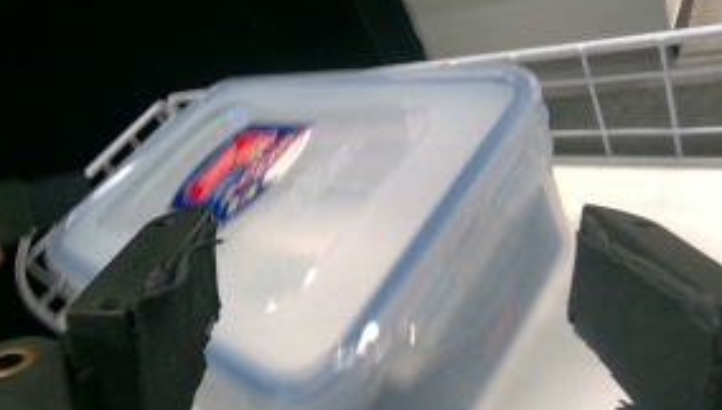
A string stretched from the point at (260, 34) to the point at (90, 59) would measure 447 mm.
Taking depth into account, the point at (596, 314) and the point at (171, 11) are 1369 mm apart.
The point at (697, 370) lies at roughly 74 mm from the camera.
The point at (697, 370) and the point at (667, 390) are 8 mm apart.
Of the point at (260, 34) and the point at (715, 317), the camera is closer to the point at (715, 317).
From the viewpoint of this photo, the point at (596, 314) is 99 mm away.
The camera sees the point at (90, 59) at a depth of 1172 mm.
